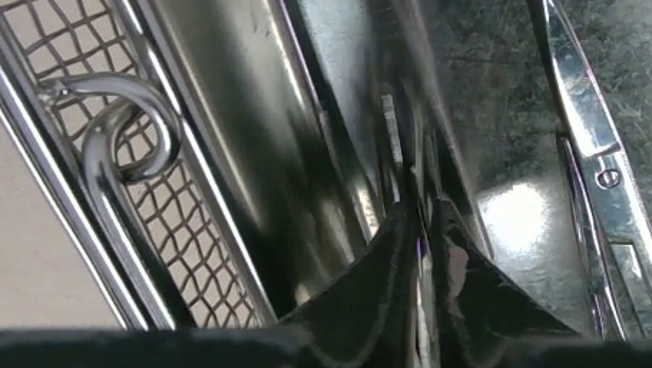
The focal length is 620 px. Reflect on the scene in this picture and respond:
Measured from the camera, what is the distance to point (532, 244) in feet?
0.495

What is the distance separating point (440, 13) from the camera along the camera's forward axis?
128 mm

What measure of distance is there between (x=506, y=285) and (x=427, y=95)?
0.060 metres

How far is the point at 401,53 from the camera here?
0.135 meters

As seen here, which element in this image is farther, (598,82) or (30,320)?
(30,320)

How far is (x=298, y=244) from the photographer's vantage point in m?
0.137

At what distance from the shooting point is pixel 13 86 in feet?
0.301

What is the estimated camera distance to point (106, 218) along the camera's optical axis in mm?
100

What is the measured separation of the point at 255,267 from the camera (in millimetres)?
119

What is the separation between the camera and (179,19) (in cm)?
11.0

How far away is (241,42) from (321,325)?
0.074 m

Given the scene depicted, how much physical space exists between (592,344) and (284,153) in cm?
11.3

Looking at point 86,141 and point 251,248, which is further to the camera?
point 251,248

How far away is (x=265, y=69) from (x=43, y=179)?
0.055m

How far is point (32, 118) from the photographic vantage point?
94 millimetres

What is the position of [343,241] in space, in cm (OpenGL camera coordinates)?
(0.5, -1.4, -15.6)

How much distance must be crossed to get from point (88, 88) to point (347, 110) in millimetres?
64

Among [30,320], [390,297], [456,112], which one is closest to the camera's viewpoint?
[390,297]

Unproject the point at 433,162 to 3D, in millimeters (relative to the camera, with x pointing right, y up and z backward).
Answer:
(26, 5, -146)

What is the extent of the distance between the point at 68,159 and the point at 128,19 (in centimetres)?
2.3

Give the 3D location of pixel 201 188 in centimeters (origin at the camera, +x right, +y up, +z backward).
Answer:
(-2.1, 0.0, -11.2)

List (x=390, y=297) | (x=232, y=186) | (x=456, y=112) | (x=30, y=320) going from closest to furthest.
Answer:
1. (x=390, y=297)
2. (x=232, y=186)
3. (x=456, y=112)
4. (x=30, y=320)

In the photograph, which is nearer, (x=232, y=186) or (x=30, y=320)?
(x=232, y=186)
